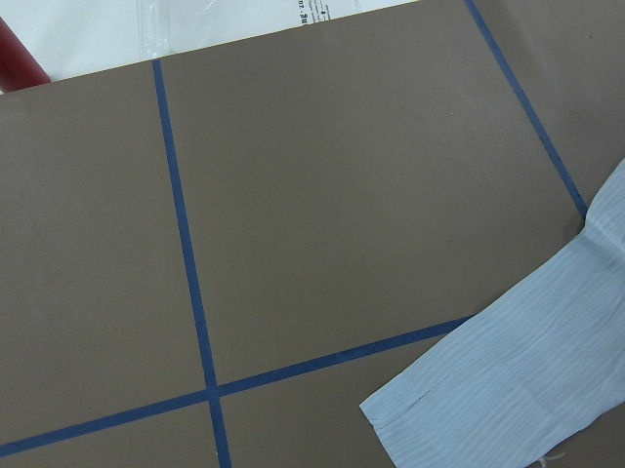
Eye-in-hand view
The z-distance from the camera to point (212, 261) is 457 mm.
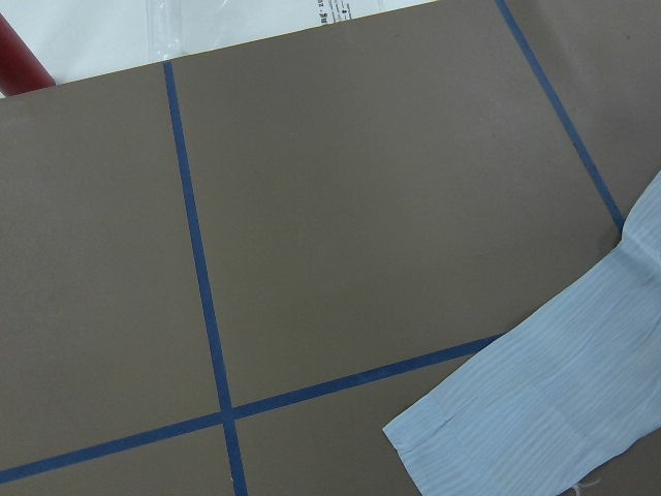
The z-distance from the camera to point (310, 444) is 400 mm.
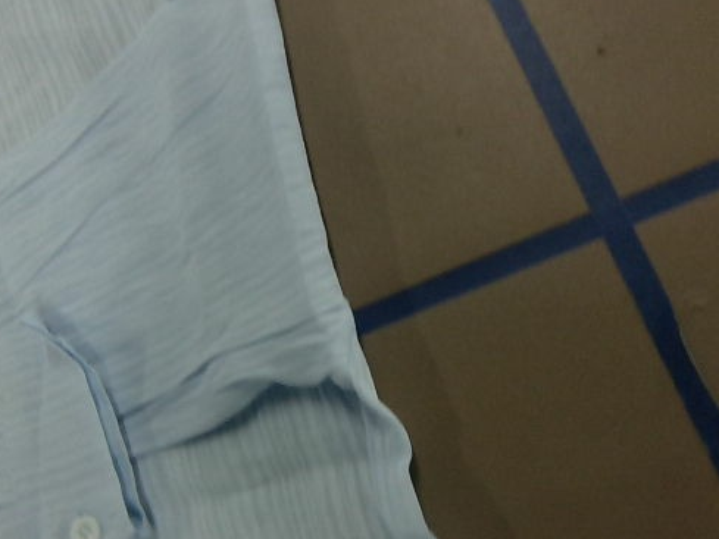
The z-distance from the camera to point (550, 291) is 230 mm.
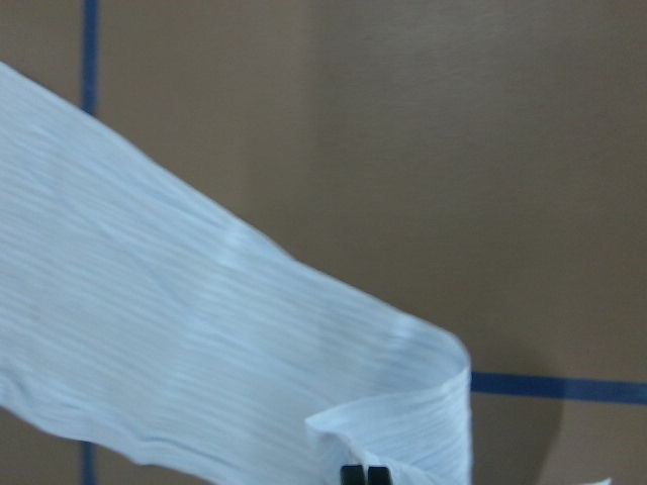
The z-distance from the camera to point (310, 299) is 236 mm.
